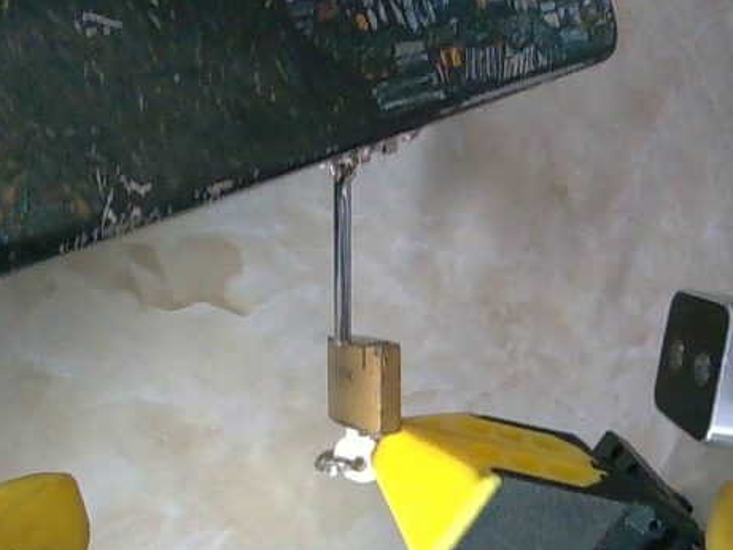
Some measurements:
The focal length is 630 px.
camera distance: pixel (568, 323) less than pixel (449, 189)? Return a boolean. False
depth from camera for pixel (674, 226)
Use mm. Number only. 430
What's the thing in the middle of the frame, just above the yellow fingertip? A brass padlock
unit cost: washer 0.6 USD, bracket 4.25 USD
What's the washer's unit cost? 0.6 USD
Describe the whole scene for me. A brass padlock with a long metal shackle lies on a beige, marbled surface, with a key at its lower end next to a yellow-tipped gripper finger. A dark, worn object with a colorful painted-looking pattern covers the top left. More yellow shows at the bottom left and bottom right corners, and a silver and black object sits at the right edge.
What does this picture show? A gripper's yellow finger is at a key in a brass padlock, on a beige marbled surface below a dark patterned object.
Which has the larger distance to the camera, the key at (344, 457) or the table at (609, 213)? table
